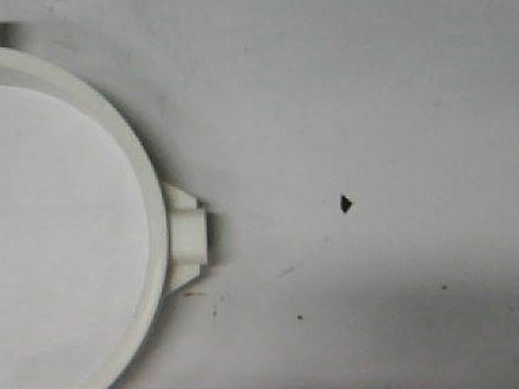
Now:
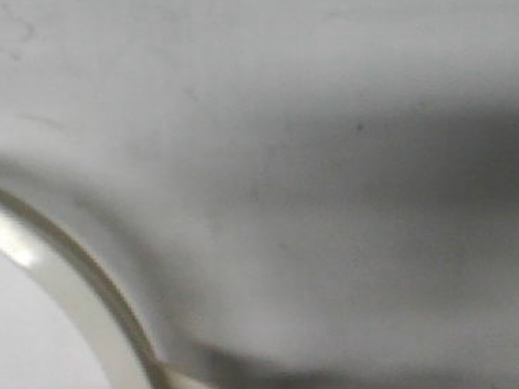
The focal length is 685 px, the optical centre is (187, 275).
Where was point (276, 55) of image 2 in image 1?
[199, 10]
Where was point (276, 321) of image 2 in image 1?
[198, 161]
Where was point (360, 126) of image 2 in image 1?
[245, 49]
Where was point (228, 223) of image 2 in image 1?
[170, 103]
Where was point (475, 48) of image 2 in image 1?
[307, 8]
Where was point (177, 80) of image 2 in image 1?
[143, 23]
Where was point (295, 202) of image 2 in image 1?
[209, 92]
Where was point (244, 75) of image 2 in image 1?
[181, 21]
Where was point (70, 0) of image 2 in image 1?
out of view
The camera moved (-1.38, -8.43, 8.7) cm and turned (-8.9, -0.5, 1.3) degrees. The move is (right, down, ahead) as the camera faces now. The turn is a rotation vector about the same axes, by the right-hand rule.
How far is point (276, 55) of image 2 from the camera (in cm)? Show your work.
In image 1: (199, 10)
Lens distortion: small
Corrected for the turn = (199, 10) rotated by (8.9, 0.5, -1.3) degrees = (198, -122)
Disparity in y = -122 - 55 = -177 px
Pixels from centre = -122 - 275 = -397 px
Depth = (focal length * move down - pixels from centre * move ahead) / disparity = (685 * (-8.43) - (-397) * 8.7) / (-177) = (-5774.55 - (-3453.9)) / (-177) = -2320.65 / (-177) = 13.1 cm
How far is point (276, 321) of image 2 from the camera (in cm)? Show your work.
In image 1: (198, 161)
Lens distortion: small
Corrected for the turn = (198, 161) rotated by (8.9, 0.5, -1.3) degrees = (201, 47)
Disparity in y = 47 - 321 = -274 px
Pixels from centre = 47 - 275 = -228 px
Depth = (focal length * move down - pixels from centre * move ahead) / disparity = (685 * (-8.43) - (-228) * 8.7) / (-274) = (-5774.55 - (-1983.6)) / (-274) = -3790.95 / (-274) = 13.8 cm
